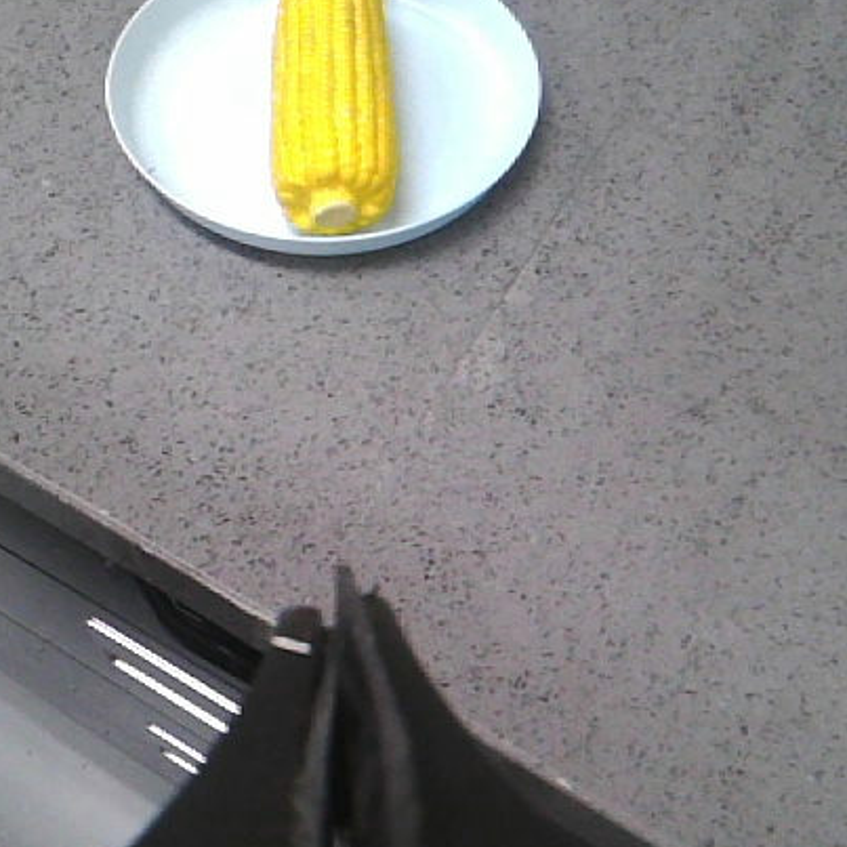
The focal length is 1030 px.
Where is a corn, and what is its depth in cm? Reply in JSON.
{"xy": [335, 131], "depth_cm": 38.5}
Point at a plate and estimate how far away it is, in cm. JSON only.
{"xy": [190, 66], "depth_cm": 47.0}
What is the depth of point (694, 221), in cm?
42.5
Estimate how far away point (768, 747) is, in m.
0.315
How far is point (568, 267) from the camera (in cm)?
41.3
